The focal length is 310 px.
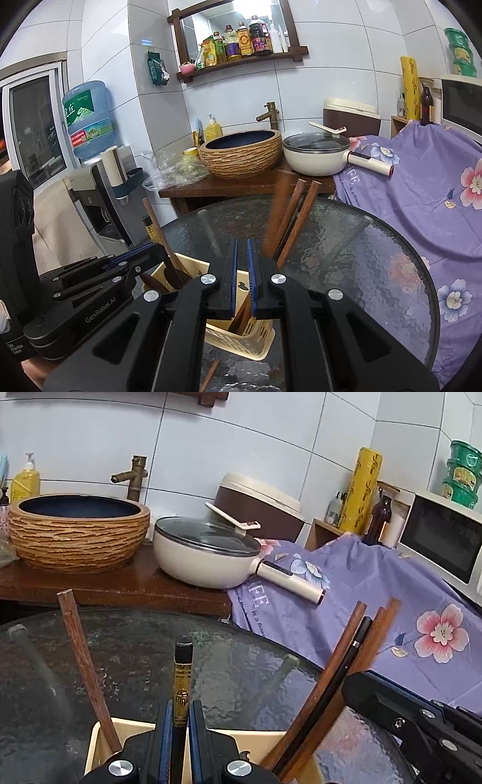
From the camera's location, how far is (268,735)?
18.9 cm

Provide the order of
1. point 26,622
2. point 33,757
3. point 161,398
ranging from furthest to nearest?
point 161,398 > point 26,622 > point 33,757

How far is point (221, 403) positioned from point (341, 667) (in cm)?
104.6

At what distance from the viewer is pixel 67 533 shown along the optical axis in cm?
56.2

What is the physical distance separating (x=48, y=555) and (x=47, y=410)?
1.933 feet

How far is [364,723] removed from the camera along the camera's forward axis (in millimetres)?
466

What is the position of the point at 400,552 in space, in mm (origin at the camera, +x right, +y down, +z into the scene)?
(558, -139, 955)

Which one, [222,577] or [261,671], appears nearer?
[261,671]

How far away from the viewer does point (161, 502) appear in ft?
3.379

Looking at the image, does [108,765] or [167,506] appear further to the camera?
[167,506]

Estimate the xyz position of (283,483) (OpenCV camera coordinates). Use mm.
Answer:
(183, -417, 1167)

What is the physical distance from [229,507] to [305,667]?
0.555 metres

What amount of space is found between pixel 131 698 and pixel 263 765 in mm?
247

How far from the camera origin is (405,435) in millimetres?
1024

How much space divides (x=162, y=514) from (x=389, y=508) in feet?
2.687

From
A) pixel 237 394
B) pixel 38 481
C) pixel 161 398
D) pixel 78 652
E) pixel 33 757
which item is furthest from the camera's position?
pixel 237 394

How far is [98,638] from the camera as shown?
0.467 m

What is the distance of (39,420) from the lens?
0.740m

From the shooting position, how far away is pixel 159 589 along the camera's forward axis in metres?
0.693

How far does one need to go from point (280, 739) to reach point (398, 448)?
1299 mm

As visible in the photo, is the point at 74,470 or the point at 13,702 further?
the point at 74,470

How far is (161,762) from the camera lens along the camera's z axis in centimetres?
7.6

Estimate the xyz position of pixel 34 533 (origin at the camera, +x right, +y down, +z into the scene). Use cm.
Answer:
(-43.8, -13.6, 54.6)
